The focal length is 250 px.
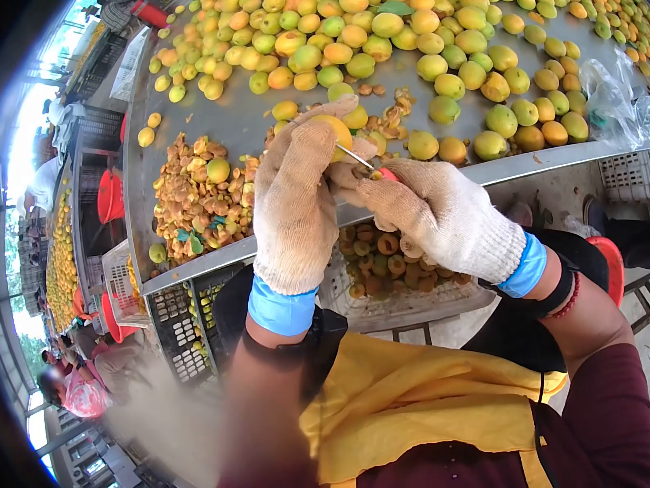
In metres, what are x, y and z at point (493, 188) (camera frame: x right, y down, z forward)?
(0.501, -0.174, 0.615)

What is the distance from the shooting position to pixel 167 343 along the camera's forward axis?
2.674 feet

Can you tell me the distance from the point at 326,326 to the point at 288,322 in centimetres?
5.7

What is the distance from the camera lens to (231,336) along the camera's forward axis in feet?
0.991

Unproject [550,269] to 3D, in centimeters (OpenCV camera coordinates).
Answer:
(18.6, 2.1, 14.4)

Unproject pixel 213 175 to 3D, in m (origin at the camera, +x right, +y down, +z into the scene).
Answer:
(-0.200, -0.119, 0.398)

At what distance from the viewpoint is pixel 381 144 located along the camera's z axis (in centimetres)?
31.6

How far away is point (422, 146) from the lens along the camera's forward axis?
27.6cm

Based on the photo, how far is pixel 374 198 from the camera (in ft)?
0.543

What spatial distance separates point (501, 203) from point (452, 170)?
616 millimetres

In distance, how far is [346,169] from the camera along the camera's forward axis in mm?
198

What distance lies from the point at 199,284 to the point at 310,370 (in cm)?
58.1

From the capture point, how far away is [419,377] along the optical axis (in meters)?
0.282

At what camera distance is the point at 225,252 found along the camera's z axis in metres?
0.363

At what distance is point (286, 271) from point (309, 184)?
0.067m

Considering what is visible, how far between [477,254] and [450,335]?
0.659 m

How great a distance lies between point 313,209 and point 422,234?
7.8 centimetres

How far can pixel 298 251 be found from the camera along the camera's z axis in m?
0.180
